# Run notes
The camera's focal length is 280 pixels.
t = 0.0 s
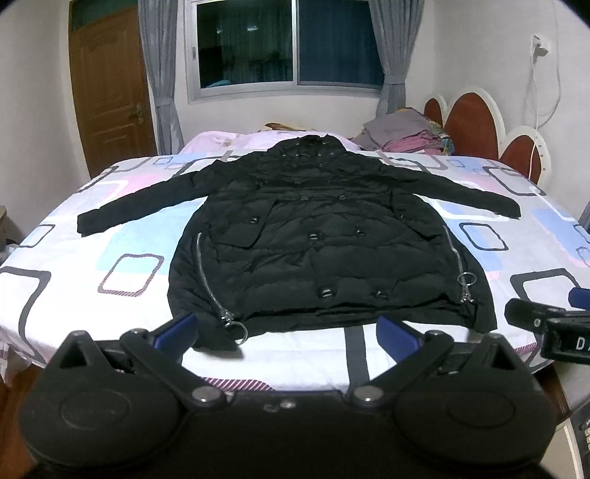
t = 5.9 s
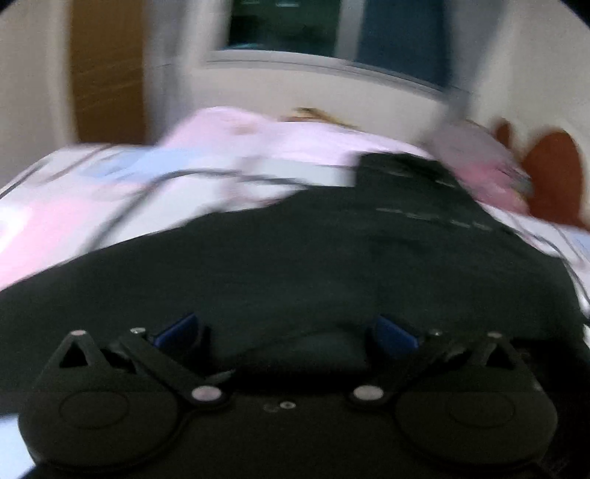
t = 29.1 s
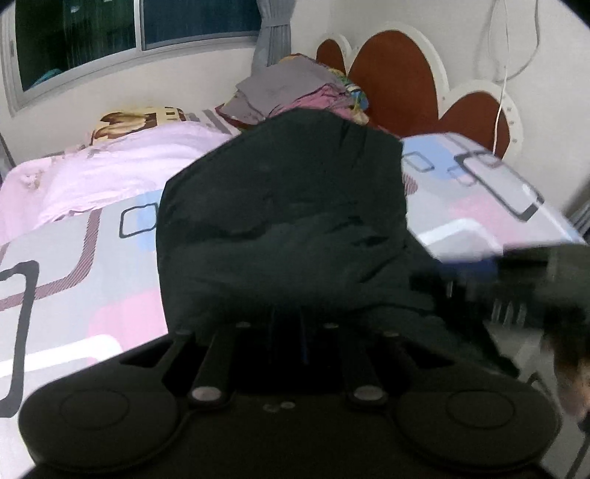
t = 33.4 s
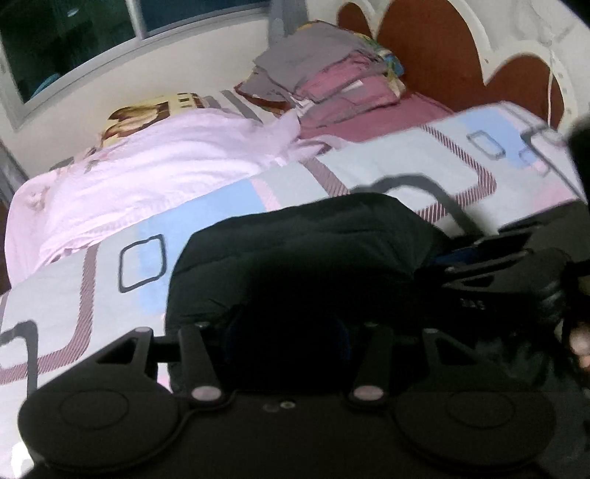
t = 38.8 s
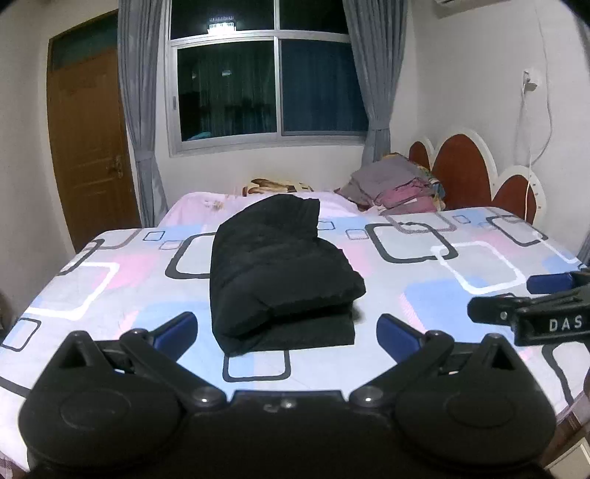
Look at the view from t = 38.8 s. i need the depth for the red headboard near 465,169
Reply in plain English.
1.41 metres, roughly.
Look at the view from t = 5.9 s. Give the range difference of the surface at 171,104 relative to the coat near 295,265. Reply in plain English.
1.13 metres farther.
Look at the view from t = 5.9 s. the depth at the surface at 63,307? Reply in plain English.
Roughly 0.17 metres from the viewpoint.
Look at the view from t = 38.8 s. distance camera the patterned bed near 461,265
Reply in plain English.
0.58 metres from the camera.
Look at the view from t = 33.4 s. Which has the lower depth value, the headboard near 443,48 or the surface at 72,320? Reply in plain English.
The surface at 72,320.
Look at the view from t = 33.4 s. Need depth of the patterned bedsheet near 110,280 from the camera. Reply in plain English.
Somewhere near 0.27 metres.
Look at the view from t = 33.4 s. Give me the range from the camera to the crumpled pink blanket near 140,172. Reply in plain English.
About 0.42 metres.
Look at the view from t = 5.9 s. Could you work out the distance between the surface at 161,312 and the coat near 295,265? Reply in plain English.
Approximately 0.12 metres.
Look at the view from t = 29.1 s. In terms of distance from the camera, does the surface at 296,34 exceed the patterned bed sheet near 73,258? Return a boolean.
True
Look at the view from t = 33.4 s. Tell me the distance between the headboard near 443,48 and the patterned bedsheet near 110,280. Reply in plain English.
1.22 metres
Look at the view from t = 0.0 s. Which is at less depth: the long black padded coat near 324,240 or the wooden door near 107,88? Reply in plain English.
The long black padded coat is the nearer one.
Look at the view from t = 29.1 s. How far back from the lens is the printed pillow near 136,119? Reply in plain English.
Close to 1.02 metres.
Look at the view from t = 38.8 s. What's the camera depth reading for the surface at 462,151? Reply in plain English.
Around 1.41 metres.
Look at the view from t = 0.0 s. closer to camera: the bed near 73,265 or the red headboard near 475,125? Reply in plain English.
The bed is closer to the camera.
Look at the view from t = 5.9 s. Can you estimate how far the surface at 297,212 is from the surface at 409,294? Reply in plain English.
Straight line: 0.15 metres.
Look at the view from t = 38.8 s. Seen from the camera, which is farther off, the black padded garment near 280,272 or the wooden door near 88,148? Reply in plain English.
It would be the wooden door.
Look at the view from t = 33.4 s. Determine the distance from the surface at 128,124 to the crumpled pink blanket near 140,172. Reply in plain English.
Somewhere around 0.71 metres.
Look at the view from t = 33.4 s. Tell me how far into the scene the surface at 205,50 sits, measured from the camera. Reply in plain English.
It's roughly 1.11 metres from the lens.
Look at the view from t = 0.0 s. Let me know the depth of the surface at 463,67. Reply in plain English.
Around 1.32 metres.
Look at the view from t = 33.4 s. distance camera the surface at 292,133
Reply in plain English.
0.59 metres.
